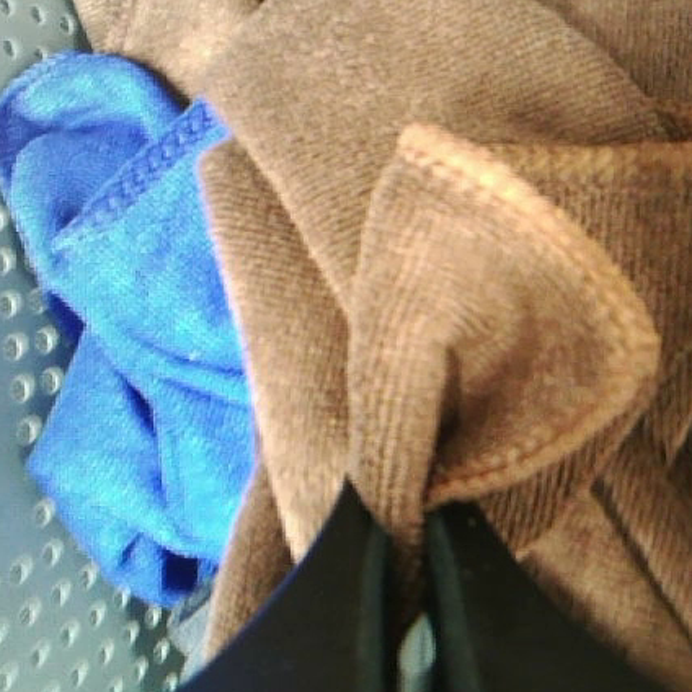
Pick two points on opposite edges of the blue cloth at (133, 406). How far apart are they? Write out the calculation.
Real size ≈ 13.5 cm
Edge pixels: (100, 56), (153, 603)
Size in the image = √((153 − 100)² + (603 − 56)²) = 550 px
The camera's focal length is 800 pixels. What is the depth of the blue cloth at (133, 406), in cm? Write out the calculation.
Depth = focal length × real size ÷ size in the image = 800 × 13.5 ÷ 550 = 19.6 cm
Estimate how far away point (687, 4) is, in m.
0.148
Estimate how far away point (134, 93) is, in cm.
19.4
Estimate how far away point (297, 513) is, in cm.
10.8
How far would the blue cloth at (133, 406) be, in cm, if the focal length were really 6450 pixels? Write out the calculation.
Depth = focal length × real size ÷ size in the image = 6450 × 13.5 ÷ 550 = 158.3 cm
